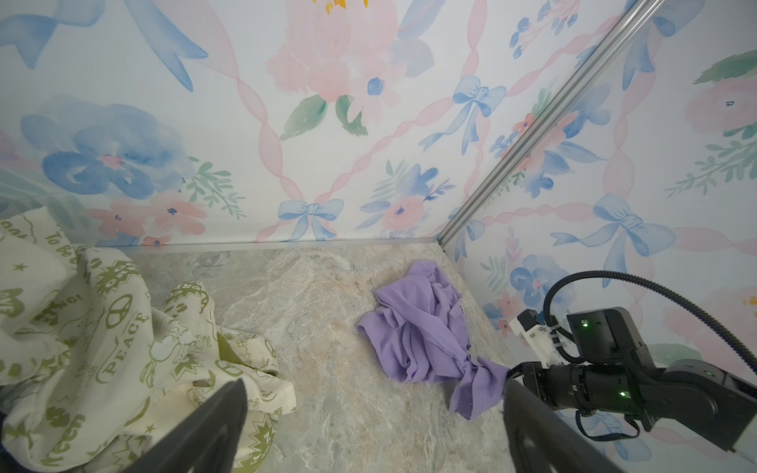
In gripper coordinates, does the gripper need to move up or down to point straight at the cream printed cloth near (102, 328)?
Down
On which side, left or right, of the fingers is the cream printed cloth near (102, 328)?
Left
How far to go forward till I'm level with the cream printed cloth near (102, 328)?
12.5 cm
